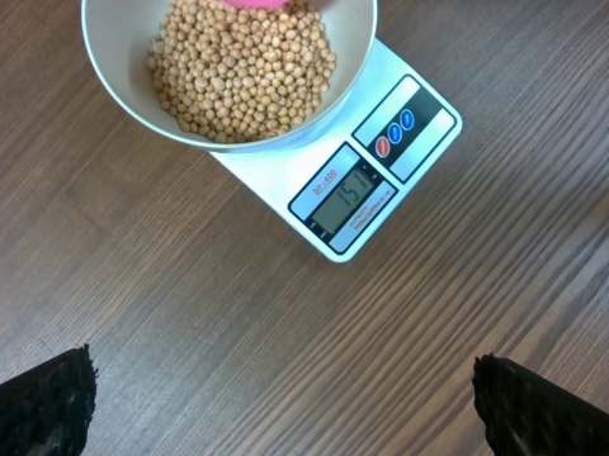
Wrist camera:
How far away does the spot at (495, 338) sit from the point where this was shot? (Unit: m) 0.317 m
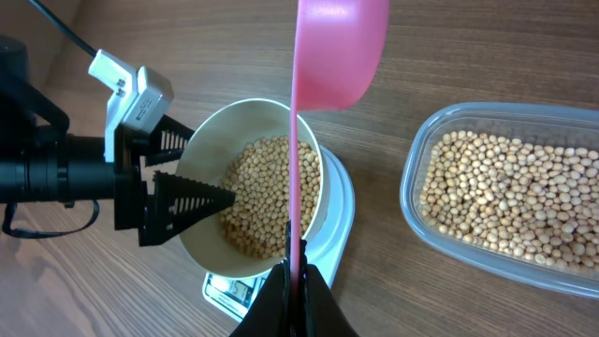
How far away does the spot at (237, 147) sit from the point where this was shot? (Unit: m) 0.351 m
